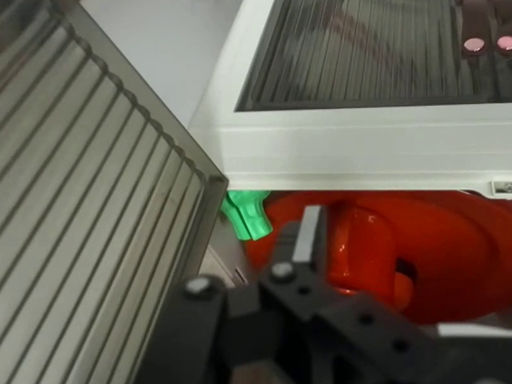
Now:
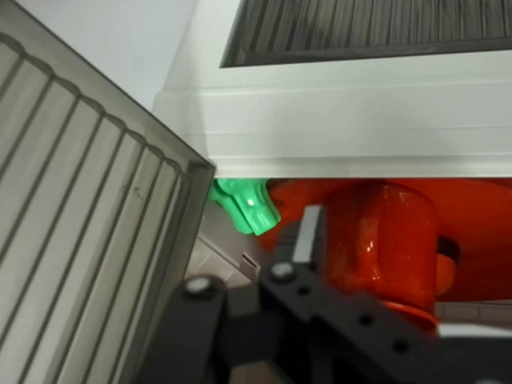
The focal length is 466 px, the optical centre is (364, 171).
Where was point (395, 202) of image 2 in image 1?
[363, 223]
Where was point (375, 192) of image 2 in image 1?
[347, 212]
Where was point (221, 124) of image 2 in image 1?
[234, 151]
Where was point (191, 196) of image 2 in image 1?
[209, 204]
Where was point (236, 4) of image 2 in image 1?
[247, 68]
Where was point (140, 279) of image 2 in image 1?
[169, 257]
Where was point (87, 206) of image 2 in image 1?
[141, 196]
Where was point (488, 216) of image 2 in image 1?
[436, 237]
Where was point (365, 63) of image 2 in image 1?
[343, 110]
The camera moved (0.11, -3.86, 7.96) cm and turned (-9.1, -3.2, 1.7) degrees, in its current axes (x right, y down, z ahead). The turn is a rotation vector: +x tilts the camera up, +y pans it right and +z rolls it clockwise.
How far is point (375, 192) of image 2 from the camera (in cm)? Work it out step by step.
Same point in image 1: (347, 212)
Lens distortion: small
With the camera's turn undone = (347, 212) rotated by (9.1, 3.2, -1.7) degrees = (373, 138)
Shift in y = 138 − 192 = -54 px
Pixels from centre = 138 − 171 = -33 px
Depth = (focal length × move down − pixels from centre × move ahead) / shift = (466 × (-3.86) − (-33) × 7.96) / (-54) = (-1798.76 − (-262.68)) / (-54) = -1536.08 / (-54) = 28.4 cm
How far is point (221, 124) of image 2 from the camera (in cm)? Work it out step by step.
Same point in image 1: (234, 151)
Lens distortion: small
With the camera's turn undone = (234, 151) rotated by (9.1, 3.2, -1.7) degrees = (258, 80)
Shift in y = 80 − 124 = -44 px
Pixels from centre = 80 − 171 = -91 px
Depth = (focal length × move down − pixels from centre × move ahead) / shift = (466 × (-3.86) − (-91) × 7.96) / (-44) = (-1798.76 − (-724.36)) / (-44) = -1074.4 / (-44) = 24.4 cm
